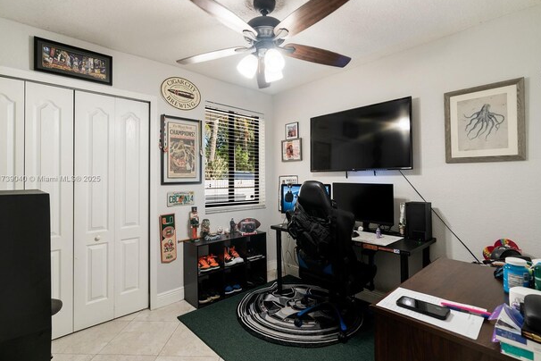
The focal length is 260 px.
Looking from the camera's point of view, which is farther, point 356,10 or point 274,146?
point 274,146

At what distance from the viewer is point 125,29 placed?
2126 millimetres

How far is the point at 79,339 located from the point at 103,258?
2.11 ft

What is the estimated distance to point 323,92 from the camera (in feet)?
10.5

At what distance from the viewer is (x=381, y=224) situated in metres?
2.47

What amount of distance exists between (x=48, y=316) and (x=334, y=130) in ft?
9.17

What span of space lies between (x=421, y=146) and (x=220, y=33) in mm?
2046

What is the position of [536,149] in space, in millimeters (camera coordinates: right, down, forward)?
(1893, -220, 1861)

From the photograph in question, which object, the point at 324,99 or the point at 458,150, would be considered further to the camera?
the point at 324,99

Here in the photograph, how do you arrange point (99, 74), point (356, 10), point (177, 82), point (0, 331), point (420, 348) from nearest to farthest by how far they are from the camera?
point (0, 331), point (420, 348), point (356, 10), point (99, 74), point (177, 82)

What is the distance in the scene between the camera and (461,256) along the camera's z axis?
2.19 metres

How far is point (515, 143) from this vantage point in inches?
75.7

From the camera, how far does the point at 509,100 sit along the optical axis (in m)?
1.94

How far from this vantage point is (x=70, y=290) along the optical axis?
225 cm

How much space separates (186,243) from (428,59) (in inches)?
118

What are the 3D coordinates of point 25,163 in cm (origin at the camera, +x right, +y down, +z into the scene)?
(-192, -14, 206)

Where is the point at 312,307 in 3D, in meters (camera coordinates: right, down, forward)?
(0.38, 1.14, 2.35)

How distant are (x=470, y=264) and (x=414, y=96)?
158 centimetres

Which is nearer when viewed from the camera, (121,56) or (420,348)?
(420,348)

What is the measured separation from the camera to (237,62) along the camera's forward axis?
2.74 m

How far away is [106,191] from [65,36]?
137 cm

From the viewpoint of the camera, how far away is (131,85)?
102 inches

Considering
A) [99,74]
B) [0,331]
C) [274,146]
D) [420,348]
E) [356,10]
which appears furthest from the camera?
[274,146]
